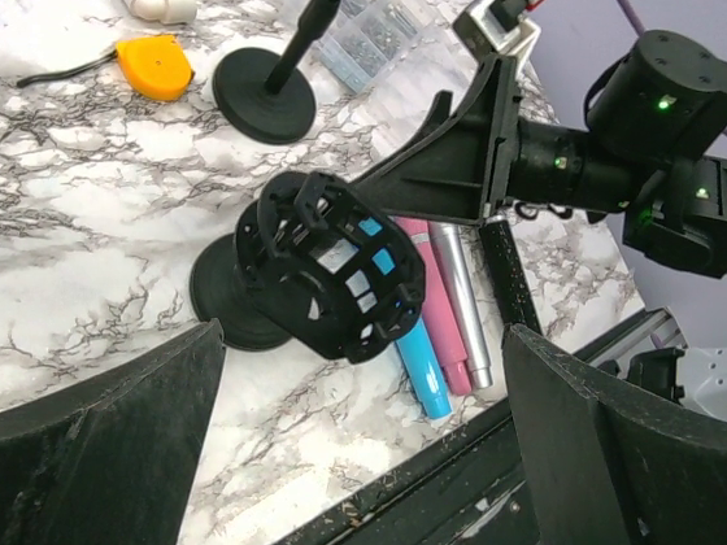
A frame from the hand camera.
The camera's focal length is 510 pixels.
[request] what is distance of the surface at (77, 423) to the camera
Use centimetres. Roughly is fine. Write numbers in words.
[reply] Eight centimetres.
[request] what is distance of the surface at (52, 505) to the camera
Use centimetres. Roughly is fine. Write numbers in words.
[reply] Seven centimetres.
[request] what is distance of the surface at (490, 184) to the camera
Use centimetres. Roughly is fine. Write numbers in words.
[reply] Thirty-one centimetres.
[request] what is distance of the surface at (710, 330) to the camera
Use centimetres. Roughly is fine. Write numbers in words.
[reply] Seventy-nine centimetres.
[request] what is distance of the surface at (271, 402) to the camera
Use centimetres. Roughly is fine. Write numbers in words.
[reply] Forty-four centimetres.
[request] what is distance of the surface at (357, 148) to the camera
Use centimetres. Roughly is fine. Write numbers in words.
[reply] Fifty-eight centimetres.
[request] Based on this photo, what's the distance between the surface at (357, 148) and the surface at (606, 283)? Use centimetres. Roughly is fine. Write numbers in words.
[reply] Forty-five centimetres.
